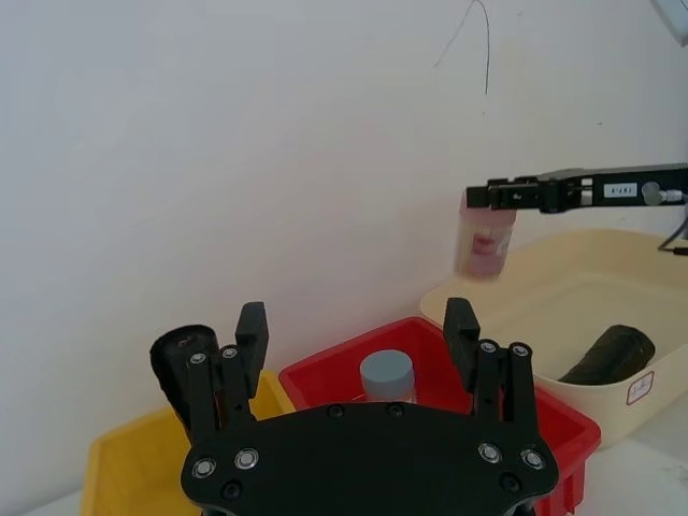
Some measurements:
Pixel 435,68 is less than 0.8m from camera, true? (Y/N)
Y
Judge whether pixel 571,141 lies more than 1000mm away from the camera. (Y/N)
N
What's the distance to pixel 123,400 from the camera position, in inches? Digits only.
16.6
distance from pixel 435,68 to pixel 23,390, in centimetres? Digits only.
53.8
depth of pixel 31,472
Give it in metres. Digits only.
0.405
